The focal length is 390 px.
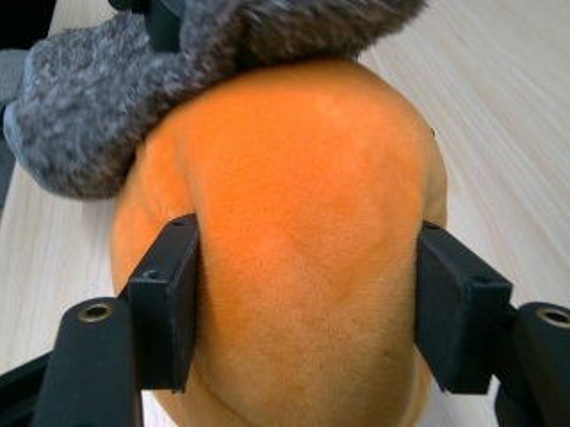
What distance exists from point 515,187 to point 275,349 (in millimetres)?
213

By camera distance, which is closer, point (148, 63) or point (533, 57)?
point (148, 63)

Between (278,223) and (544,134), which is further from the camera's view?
(544,134)

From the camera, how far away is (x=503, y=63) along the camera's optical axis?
313 millimetres

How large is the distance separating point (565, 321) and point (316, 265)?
4.3 cm

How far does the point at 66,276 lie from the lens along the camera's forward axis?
0.615 feet

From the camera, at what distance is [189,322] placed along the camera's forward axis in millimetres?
78

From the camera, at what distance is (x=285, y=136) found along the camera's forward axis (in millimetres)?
87

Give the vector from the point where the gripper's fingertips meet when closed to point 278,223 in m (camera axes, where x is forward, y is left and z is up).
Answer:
(-0.033, 0.003, 0.005)

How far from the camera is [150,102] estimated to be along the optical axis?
11.6cm

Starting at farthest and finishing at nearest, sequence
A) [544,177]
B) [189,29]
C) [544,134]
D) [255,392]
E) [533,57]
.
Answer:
[533,57] > [544,134] > [544,177] > [189,29] > [255,392]

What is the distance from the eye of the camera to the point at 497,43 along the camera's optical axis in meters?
0.331

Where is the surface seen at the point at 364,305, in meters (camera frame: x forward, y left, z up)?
(0.080, -0.016, -0.019)

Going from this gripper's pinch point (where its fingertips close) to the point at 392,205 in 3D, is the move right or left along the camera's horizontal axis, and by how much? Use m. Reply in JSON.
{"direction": "right", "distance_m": 0.021}

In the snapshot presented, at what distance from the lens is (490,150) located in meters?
0.253

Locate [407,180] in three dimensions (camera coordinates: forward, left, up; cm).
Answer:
(8.8, -2.7, 0.7)

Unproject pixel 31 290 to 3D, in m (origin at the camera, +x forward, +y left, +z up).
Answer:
(0.182, 0.125, -0.038)

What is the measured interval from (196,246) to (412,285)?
0.156 ft

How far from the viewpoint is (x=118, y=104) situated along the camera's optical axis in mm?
122

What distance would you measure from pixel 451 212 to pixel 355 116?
154 mm

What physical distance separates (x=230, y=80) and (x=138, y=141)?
4.9 centimetres

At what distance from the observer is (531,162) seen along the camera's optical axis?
0.247m

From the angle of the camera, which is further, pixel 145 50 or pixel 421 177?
pixel 145 50

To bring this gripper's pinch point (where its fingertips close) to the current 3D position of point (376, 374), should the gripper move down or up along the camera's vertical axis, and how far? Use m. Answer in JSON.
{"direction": "down", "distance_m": 0.026}

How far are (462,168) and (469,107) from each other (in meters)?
0.062

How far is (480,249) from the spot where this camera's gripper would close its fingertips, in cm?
13.7

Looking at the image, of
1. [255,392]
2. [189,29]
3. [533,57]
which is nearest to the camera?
[255,392]
